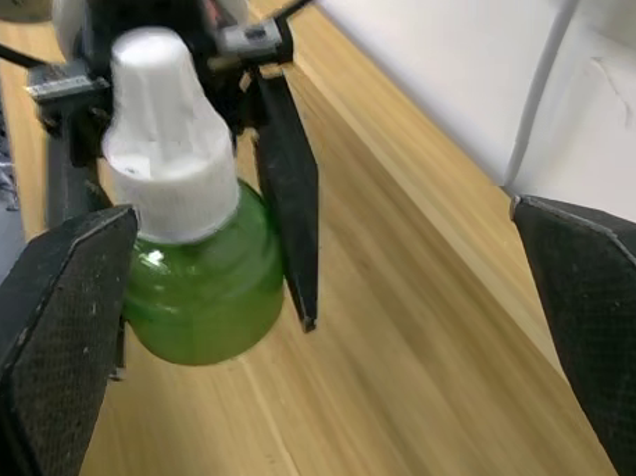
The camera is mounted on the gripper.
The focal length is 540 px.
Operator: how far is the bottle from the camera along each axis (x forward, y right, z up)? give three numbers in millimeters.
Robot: (120, -18, -30)
